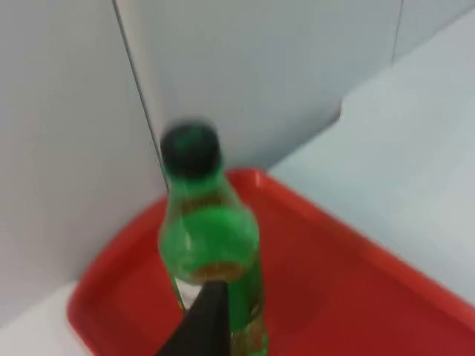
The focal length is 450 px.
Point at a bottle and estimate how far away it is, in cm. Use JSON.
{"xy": [211, 245], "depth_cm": 26.4}
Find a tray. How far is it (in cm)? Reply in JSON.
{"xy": [349, 281], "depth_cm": 43.8}
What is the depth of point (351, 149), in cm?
57.0
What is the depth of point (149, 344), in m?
0.407
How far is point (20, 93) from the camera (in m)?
0.308
